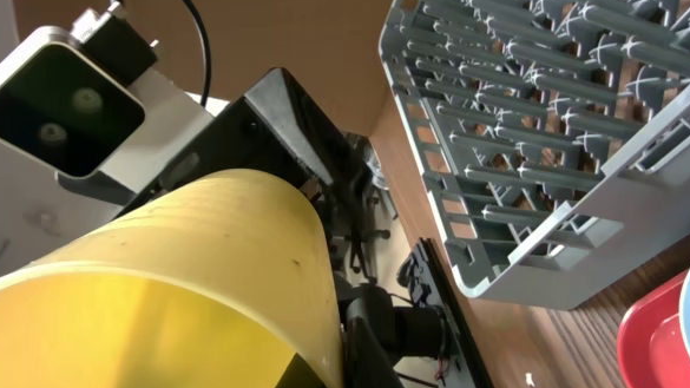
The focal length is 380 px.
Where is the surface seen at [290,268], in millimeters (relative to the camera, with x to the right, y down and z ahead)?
(-12, 16, 84)

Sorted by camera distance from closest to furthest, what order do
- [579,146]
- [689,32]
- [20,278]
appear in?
[20,278], [689,32], [579,146]

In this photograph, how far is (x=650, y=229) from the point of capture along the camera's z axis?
0.851 feet

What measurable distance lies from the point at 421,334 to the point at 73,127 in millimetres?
422

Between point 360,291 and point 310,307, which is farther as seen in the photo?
point 360,291

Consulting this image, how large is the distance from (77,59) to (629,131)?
0.333m

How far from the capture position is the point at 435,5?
20.36 inches

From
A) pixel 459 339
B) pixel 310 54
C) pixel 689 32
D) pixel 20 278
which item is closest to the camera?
pixel 20 278

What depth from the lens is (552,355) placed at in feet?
1.181

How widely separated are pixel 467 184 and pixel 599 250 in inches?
6.84

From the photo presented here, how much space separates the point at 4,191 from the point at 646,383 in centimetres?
347.5

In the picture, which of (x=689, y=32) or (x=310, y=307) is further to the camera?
(x=689, y=32)

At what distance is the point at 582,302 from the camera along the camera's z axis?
0.336m

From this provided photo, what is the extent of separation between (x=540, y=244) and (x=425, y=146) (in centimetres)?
22.3

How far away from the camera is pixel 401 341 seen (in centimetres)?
45.5

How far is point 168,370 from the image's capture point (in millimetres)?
113

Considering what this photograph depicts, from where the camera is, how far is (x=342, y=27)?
709 mm

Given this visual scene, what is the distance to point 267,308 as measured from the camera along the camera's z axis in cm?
6.6

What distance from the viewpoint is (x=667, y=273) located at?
0.278m

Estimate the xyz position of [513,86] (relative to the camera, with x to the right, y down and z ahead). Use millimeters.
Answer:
(186, -118, 422)

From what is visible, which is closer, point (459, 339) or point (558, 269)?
point (558, 269)

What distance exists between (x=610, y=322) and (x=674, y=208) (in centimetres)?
12.0

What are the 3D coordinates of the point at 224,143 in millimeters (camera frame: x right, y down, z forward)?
(-52, -22, 164)
